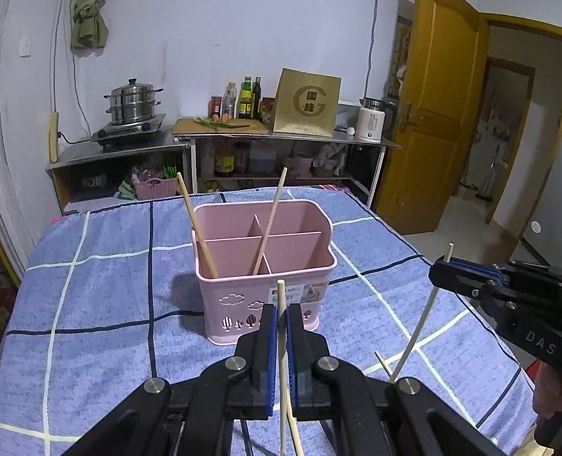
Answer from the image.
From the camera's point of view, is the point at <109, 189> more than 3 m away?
Nope.
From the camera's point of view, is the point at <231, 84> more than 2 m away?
Nope.
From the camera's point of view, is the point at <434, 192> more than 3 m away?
Nope.
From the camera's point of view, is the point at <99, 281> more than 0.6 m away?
Nope.
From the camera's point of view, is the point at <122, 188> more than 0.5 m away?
Yep.
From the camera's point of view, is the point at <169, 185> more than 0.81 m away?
Yep.
